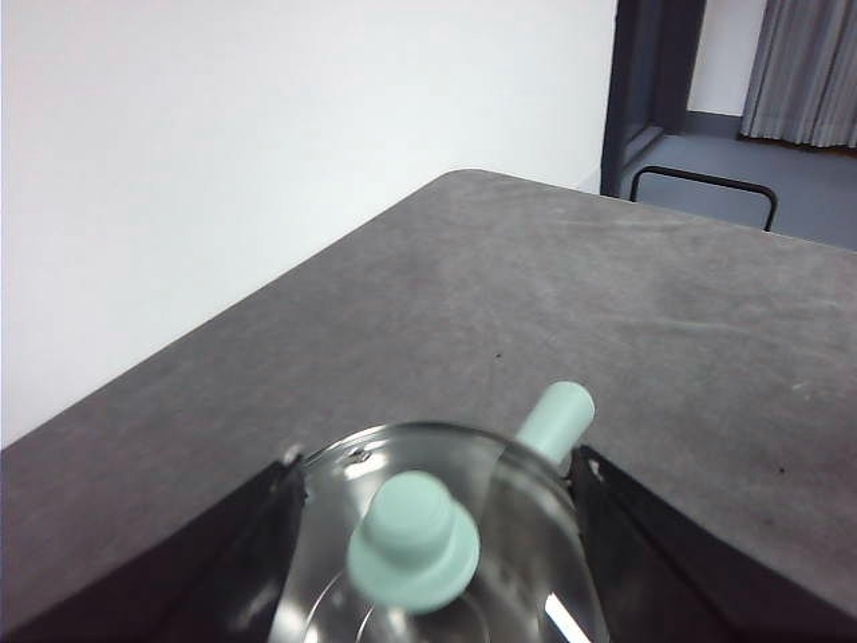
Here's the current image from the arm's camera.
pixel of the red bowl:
red bowl not found
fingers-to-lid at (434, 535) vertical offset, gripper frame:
down 8 centimetres
